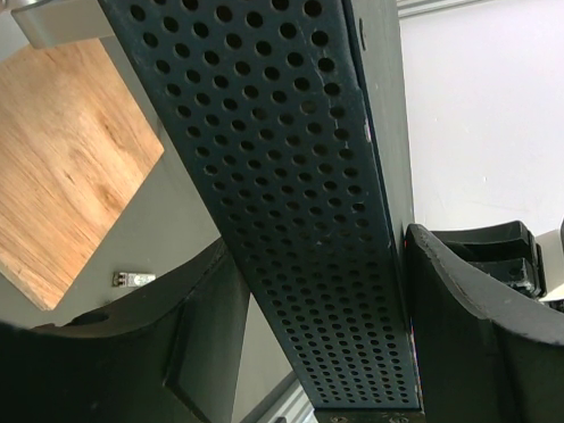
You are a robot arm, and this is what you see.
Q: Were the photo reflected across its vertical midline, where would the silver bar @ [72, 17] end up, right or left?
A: Right
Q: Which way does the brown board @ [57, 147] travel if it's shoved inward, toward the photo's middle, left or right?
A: Right
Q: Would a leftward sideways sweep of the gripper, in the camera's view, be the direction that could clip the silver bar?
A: Yes
